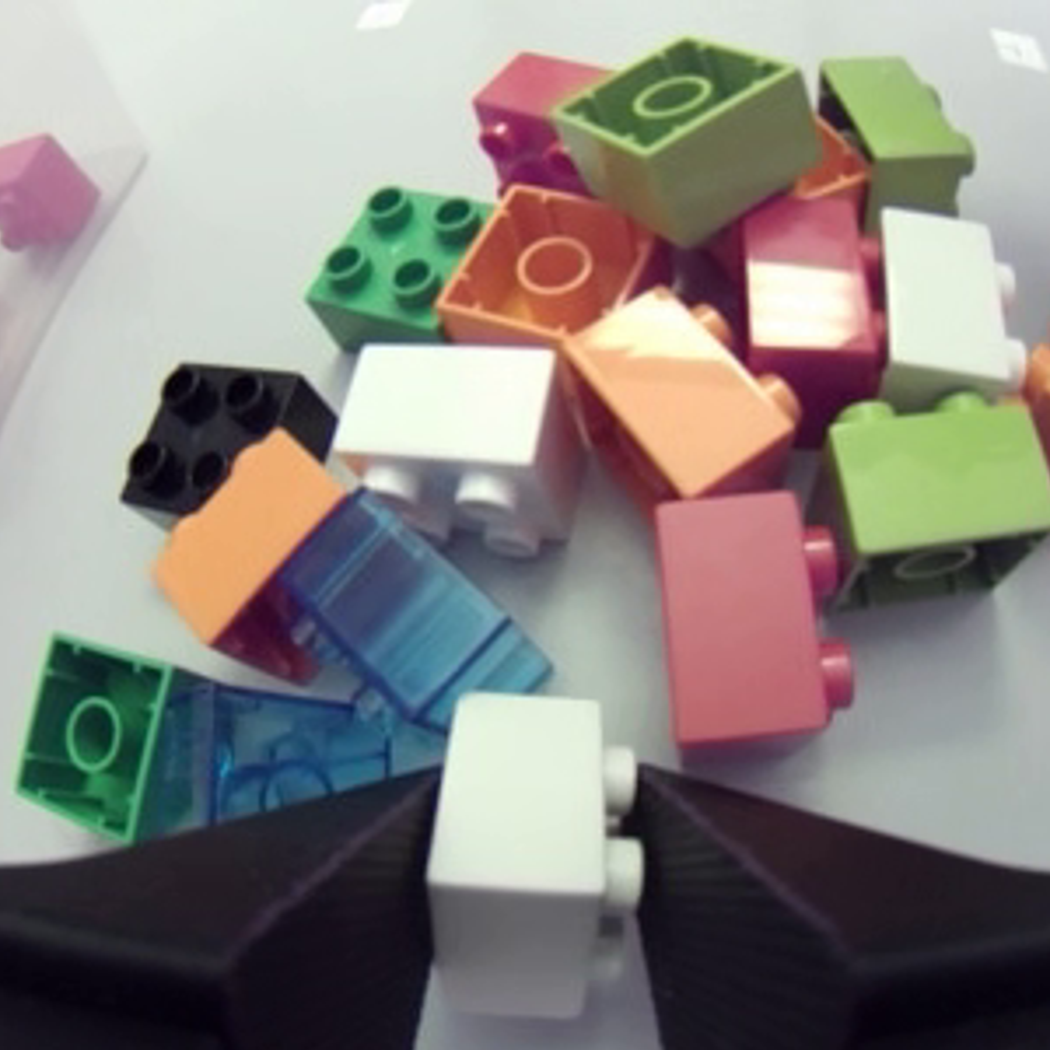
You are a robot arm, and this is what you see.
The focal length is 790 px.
[request] Width across the white brick, please. Report lengths in mm.
[reply] The white brick: about 20 mm.
